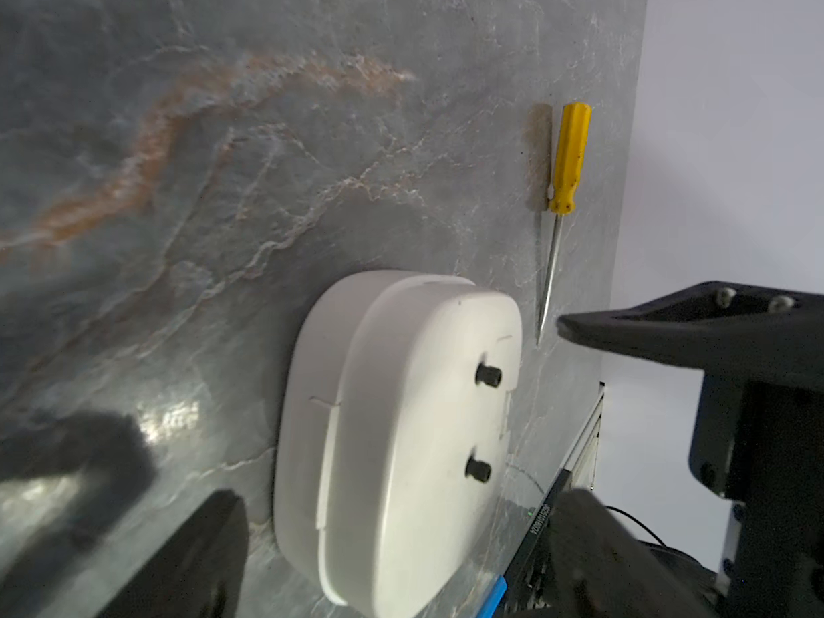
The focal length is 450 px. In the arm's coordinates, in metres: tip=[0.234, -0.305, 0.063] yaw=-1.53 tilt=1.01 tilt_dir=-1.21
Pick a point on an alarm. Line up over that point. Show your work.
Alarm: at (398, 453)
Spot straight below the gripper: (248, 442)
Offset right in the image: about 0.013 m
Offset up in the image: about 0.003 m
Image right, in the arm's axes = (cos(yaw), sin(yaw)) = (cos(-1.53), sin(-1.53)) = (0.041, -0.999)
Image up, in the arm's axes = (-sin(yaw), cos(yaw)) = (0.999, 0.041)
Move = offset right * image right + offset up * image up = 0.013 * (0.041, -0.999) + 0.003 * (0.999, 0.041) = (0.004, -0.013) m
New position = tip + move = (0.234, -0.305) + (0.004, -0.013) = (0.238, -0.318) m
Length of the move = sqrt(0.004^2 + (-0.013)^2) = 0.014 m
Lined up already (within 0.02 m)? 0.014 < 0.02, so yes
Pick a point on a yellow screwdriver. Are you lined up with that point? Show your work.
Yellow screwdriver: at (569, 154)
Spot straight below the gripper: (248, 442)
Offset right in the image: about 0.243 m
Offset up in the image: about 0.072 m
Image right, in the arm's axes = (cos(yaw), sin(yaw)) = (cos(-1.53), sin(-1.53)) = (0.041, -0.999)
Image up, in the arm's axes = (-sin(yaw), cos(yaw)) = (0.999, 0.041)
Move = offset right * image right + offset up * image up = 0.243 * (0.041, -0.999) + 0.072 * (0.999, 0.041) = (0.082, -0.240) m
New position = tip + move = (0.234, -0.305) + (0.082, -0.240) = (0.316, -0.545) m
Length of the move = sqrt(0.082^2 + (-0.240)^2) = 0.254 m
Lined up (within 0.02 m)? 0.254 >= 0.02, so no
